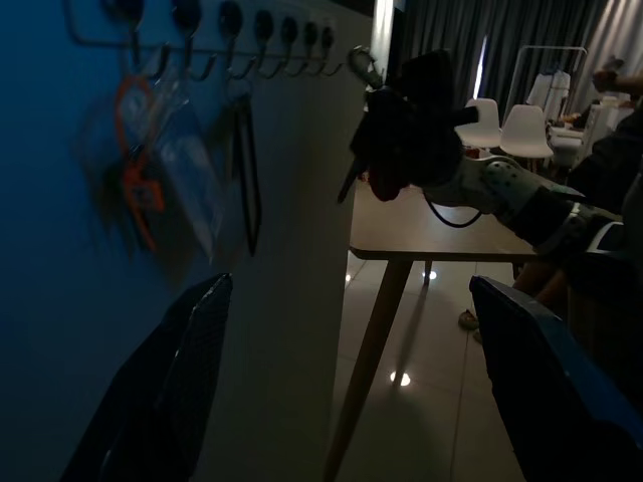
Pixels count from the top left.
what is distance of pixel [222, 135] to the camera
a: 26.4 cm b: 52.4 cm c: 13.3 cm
a
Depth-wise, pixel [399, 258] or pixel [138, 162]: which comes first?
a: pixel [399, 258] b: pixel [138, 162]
b
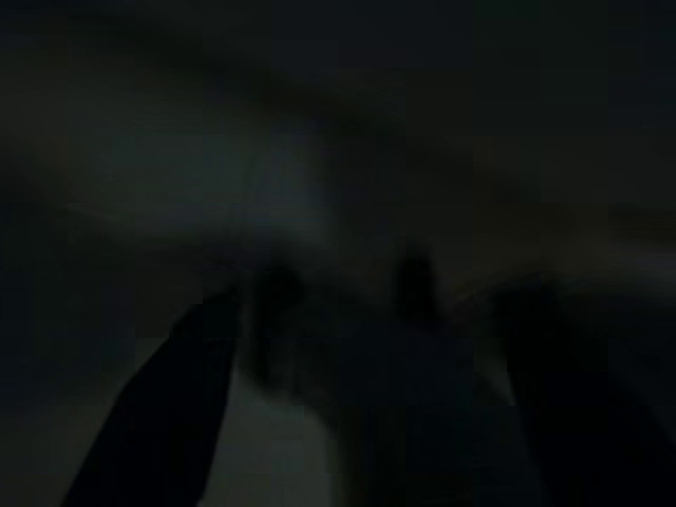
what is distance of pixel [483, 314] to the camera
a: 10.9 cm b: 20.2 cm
a
